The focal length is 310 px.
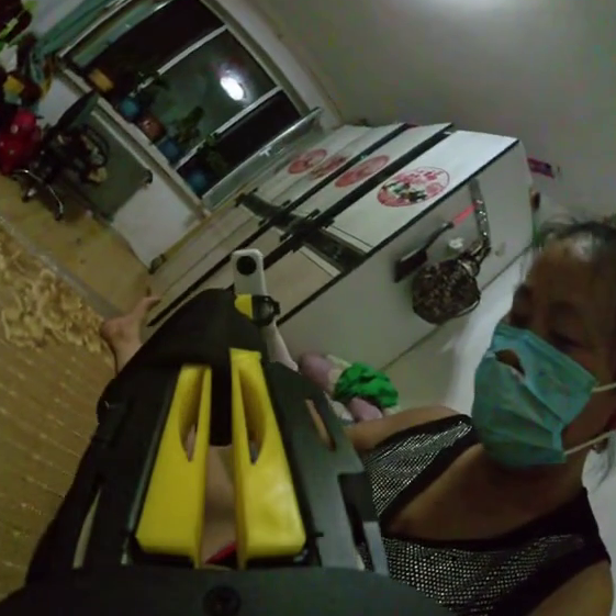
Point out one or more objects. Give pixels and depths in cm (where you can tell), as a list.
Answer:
- black short sleeve (190, 334)
- white cabinet (398, 242)
- chair (65, 153): 200.2 cm
- person (552, 449)

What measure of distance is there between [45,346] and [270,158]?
3.756 meters

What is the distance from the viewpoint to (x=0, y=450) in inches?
14.55

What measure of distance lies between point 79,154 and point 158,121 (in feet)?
5.120

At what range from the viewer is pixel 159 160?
336.5 cm

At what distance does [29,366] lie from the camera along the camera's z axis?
1.947 feet

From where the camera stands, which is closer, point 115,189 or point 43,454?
point 43,454

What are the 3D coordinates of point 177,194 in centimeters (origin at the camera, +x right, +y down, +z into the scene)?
(-156.4, -150.4, 363.4)

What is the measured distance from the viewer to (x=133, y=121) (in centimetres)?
308.6

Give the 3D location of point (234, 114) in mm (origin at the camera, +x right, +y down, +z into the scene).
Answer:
(-783, -2537, 3619)

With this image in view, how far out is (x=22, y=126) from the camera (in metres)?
1.710

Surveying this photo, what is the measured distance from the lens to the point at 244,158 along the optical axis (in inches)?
150.43

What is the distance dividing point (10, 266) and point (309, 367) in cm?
146.5

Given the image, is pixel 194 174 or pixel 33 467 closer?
pixel 33 467

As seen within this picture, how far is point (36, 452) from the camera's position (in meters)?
0.456

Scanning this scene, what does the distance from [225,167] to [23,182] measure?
94.66 inches

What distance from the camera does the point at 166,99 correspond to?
3.217 meters

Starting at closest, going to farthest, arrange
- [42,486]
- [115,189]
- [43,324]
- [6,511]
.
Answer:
[6,511], [42,486], [43,324], [115,189]
